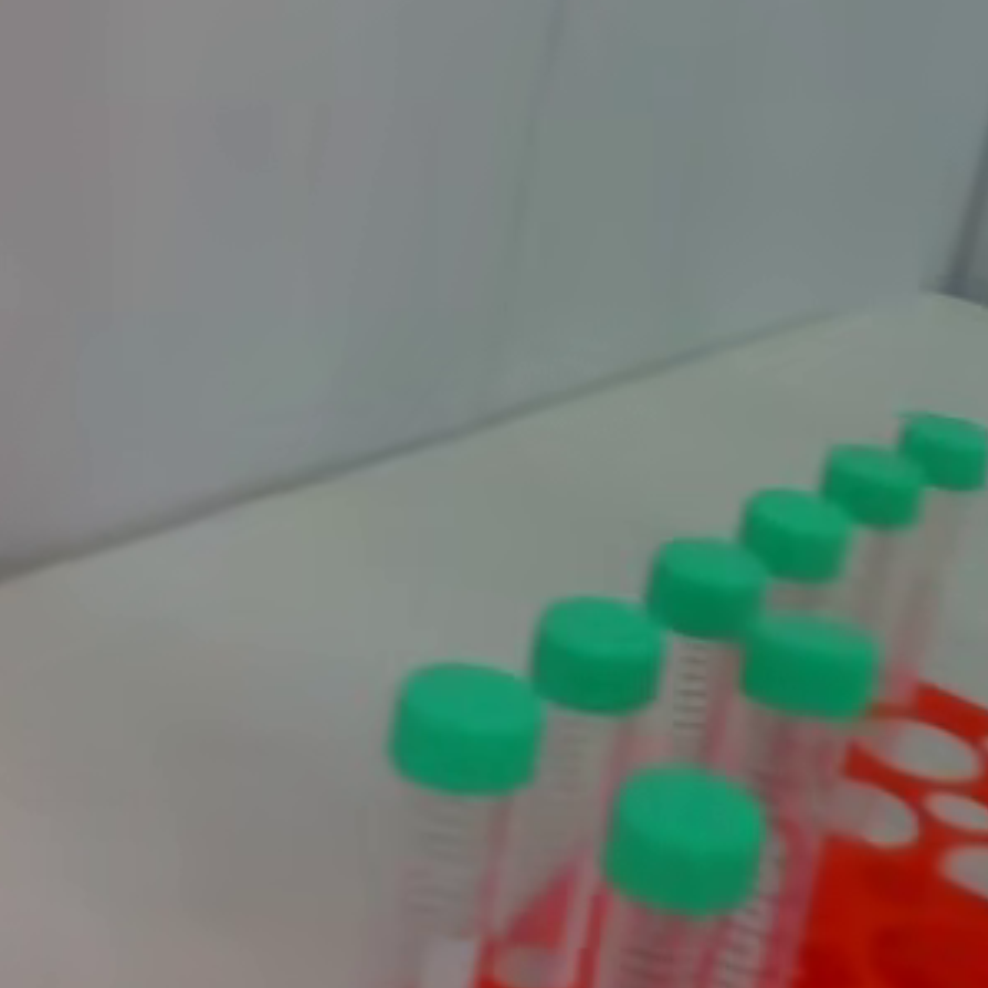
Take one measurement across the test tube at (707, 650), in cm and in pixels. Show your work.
Physical span ~ 3.7 cm
Edges: (707, 542), (707, 750)
Span in pixels = 750 - 542 = 208 px
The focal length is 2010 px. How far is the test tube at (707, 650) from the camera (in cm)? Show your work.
Depth = focal length * physical span / span in pixels = 2010 * 3.7 / 208 = 35.8 cm
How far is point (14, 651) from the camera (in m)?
0.497
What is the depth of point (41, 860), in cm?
42.2
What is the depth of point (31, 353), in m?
0.509
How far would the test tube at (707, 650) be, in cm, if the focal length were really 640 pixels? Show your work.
Depth = focal length * physical span / span in pixels = 640 * 3.7 / 208 = 11.4 cm
